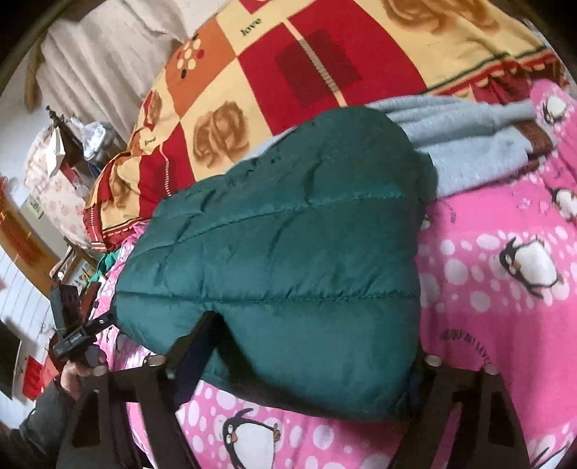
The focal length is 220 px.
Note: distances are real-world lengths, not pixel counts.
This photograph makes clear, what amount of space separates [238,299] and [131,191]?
738 millimetres

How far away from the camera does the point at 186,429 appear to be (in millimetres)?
131

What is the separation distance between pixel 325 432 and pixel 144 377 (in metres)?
0.094

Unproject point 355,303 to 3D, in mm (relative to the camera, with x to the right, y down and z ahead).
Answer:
(27, 20, 88)

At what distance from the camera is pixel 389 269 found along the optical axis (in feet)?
0.291

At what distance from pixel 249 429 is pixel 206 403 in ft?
0.164

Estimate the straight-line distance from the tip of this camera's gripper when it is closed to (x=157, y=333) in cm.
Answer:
11.6

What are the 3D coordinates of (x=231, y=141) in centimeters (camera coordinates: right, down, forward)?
(-12.4, -24.0, 41.4)

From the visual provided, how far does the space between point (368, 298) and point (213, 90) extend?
54.1 centimetres

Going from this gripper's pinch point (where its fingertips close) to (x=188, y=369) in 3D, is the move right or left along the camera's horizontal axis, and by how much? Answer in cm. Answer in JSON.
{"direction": "left", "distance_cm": 4.3}

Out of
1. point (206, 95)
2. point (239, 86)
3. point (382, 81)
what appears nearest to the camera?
point (382, 81)

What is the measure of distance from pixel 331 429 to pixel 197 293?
0.379 ft

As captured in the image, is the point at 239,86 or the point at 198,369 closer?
the point at 198,369

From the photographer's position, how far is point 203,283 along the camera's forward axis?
0.132 meters

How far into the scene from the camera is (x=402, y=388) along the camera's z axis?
67 mm

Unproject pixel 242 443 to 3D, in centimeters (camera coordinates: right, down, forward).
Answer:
(-3.2, 12.6, 10.6)

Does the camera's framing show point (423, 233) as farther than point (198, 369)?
Yes

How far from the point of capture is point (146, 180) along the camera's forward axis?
60.2 centimetres

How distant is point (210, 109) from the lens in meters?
0.415

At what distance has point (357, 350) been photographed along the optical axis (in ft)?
0.257

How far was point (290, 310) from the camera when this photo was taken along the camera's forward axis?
0.100 metres

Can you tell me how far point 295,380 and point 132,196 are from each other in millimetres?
772

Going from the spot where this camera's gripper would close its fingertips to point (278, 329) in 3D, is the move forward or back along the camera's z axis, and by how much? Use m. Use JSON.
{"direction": "back", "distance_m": 0.030}

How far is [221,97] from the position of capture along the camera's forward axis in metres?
0.384

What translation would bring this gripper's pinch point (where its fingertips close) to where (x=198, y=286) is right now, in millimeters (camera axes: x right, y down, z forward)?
(-61, -16, 5)

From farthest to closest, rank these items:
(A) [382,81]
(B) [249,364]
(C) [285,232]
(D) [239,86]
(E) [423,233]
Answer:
(D) [239,86], (A) [382,81], (E) [423,233], (C) [285,232], (B) [249,364]

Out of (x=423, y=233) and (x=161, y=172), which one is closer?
(x=423, y=233)
